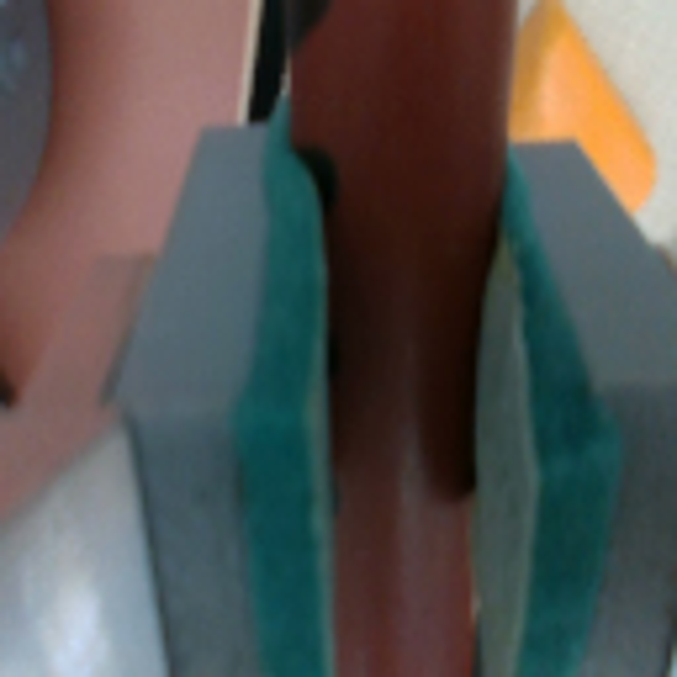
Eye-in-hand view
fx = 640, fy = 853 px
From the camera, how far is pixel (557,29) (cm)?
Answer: I'd estimate 20.5 centimeters.
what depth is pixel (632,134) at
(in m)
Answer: That's 0.216 meters.
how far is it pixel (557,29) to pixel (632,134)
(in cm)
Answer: Roughly 3.8 centimeters in a straight line.
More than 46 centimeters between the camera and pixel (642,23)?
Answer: No.
